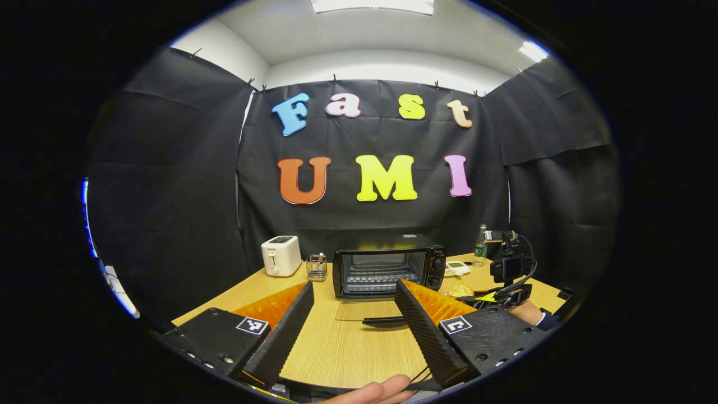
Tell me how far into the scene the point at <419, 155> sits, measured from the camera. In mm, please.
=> Looks like 979 millimetres.
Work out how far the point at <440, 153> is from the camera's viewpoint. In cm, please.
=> Roughly 96.1 centimetres.
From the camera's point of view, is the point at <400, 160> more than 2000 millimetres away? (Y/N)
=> N
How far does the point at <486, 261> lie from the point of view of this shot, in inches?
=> About 24.3 inches from the camera.
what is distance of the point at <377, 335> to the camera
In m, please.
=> It's about 0.298 metres away.
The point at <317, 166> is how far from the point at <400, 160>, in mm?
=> My estimate is 471 millimetres.
